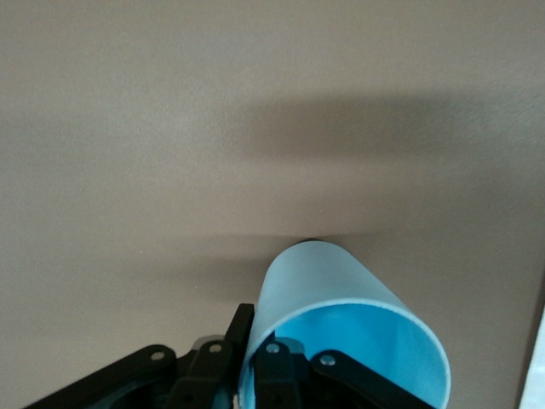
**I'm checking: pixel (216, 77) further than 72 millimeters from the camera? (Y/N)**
Y.

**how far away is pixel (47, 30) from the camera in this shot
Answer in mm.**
About 172 millimeters.

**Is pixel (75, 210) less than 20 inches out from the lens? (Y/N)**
Y.

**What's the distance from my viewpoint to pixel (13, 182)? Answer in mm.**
About 193 millimeters.

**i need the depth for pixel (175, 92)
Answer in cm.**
About 17.6 centimeters.

